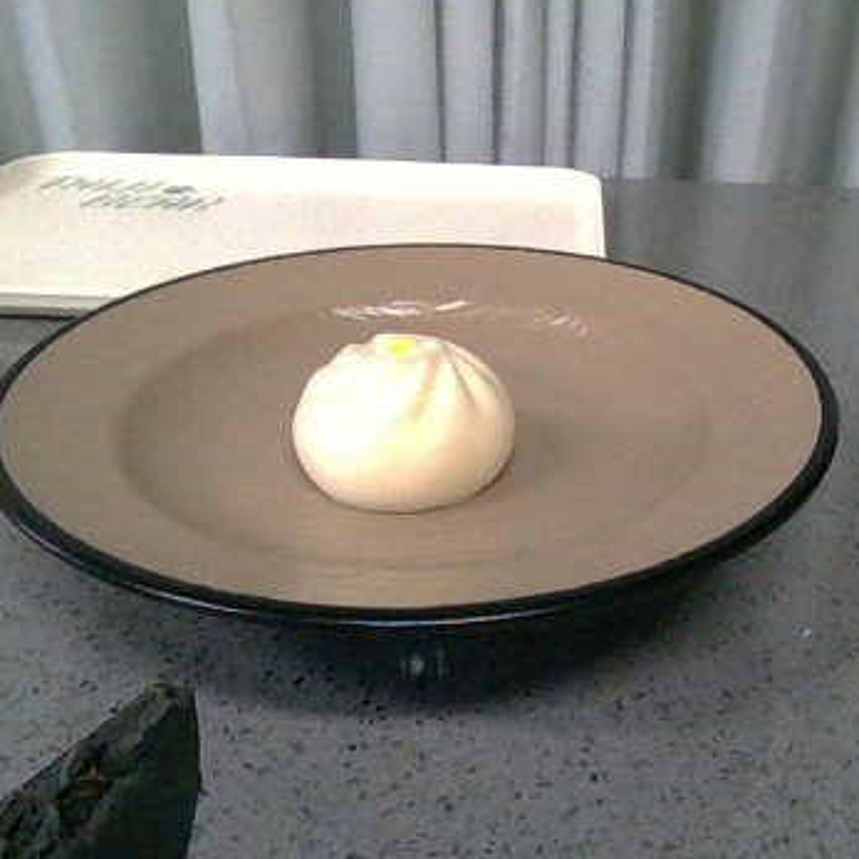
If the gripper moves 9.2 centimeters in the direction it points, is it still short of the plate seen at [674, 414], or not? yes
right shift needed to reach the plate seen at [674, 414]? yes
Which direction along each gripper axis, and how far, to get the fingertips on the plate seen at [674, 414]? 4.4 centimeters to the right, 5.5 centimeters down, 18.8 centimeters forward
